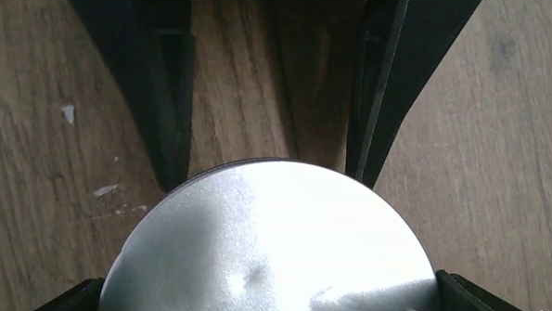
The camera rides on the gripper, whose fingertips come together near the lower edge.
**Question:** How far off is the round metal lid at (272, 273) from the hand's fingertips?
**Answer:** 0.016 m

